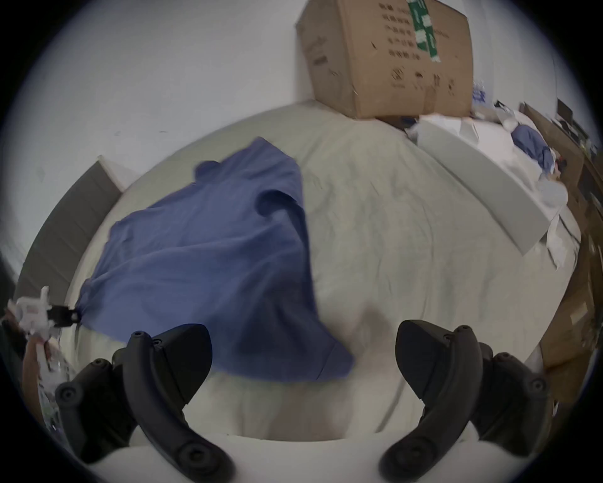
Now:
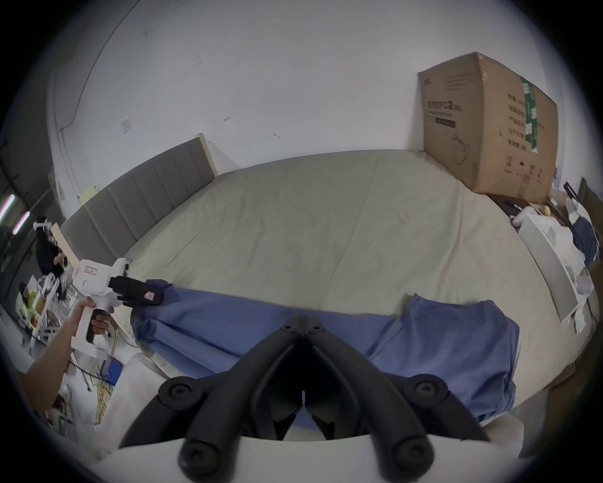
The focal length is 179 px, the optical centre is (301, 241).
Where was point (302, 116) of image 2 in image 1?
[182, 104]
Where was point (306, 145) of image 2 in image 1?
[192, 131]
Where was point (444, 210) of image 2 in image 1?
[296, 147]
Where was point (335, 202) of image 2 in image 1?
[183, 183]
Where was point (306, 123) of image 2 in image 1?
[187, 110]
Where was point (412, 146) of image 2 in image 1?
[302, 98]
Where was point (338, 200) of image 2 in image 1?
[186, 180]
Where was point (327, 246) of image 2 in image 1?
[155, 235]
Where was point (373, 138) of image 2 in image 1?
[257, 102]
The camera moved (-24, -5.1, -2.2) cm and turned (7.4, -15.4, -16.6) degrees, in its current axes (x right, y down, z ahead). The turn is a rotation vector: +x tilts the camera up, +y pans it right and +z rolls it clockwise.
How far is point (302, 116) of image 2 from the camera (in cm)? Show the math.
Same point in image 1: (182, 104)
Lens distortion: too large to triangulate
Estimated depth: about 91.3 cm
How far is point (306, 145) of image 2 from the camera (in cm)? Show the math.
Same point in image 1: (192, 131)
Lens distortion: too large to triangulate
Estimated depth: about 102.8 cm
